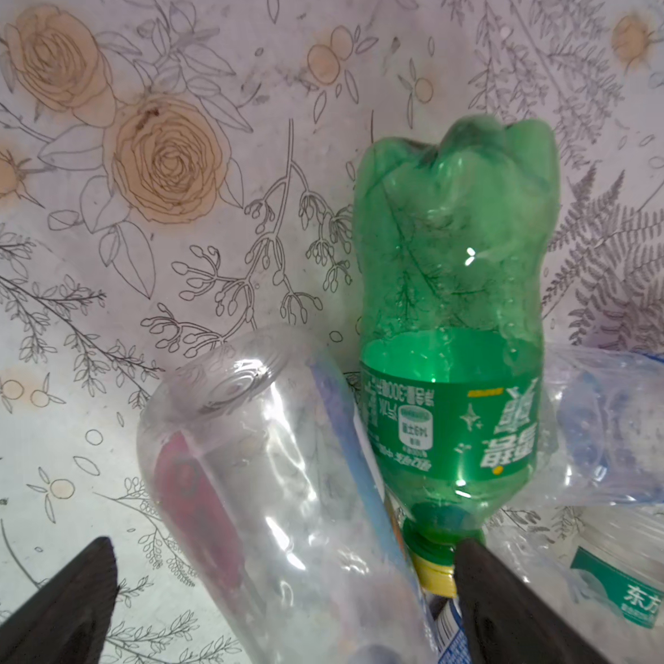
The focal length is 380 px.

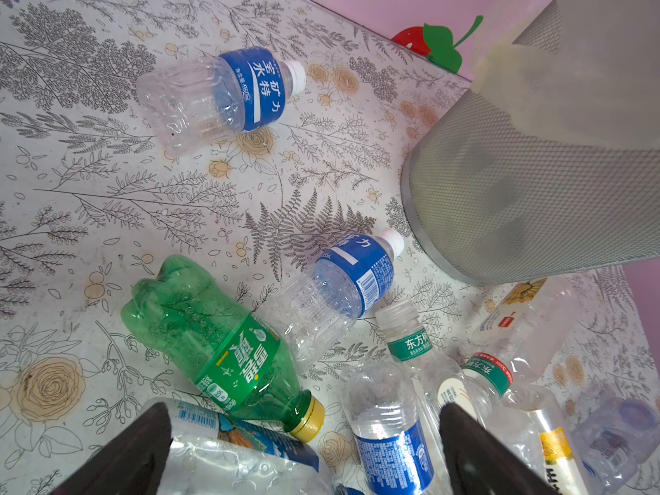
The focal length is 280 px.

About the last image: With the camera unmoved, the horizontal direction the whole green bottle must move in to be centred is right.
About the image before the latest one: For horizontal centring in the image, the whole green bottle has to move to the left.
